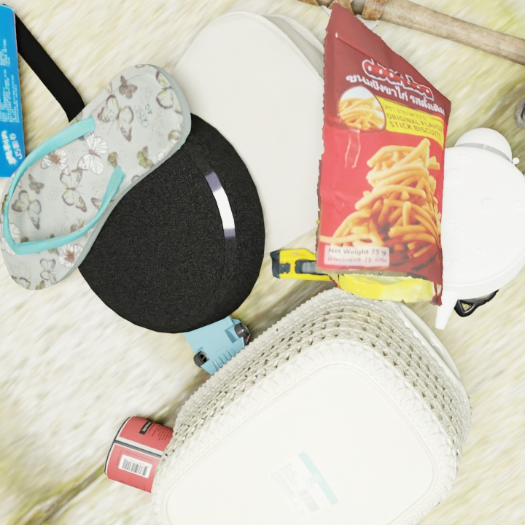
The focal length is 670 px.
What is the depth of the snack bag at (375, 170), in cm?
51.1
